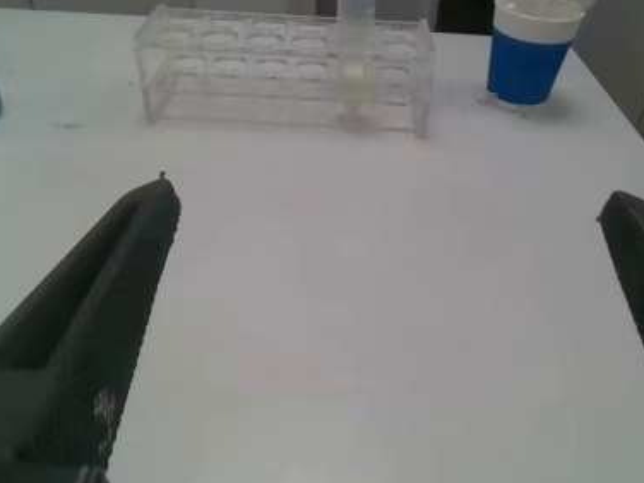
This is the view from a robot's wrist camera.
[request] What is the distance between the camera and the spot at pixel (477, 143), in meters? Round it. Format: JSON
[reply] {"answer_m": 0.47}
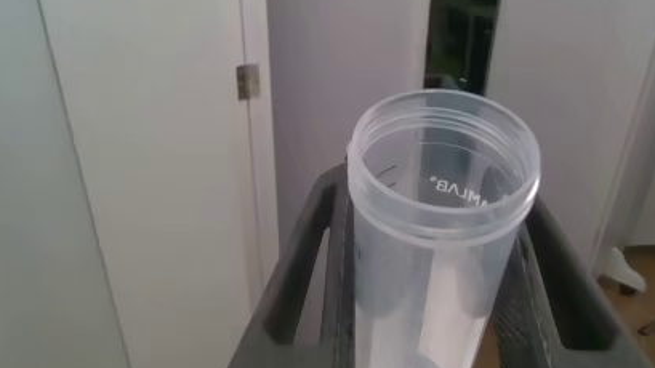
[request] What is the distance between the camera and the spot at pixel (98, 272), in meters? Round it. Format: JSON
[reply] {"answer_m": 1.03}
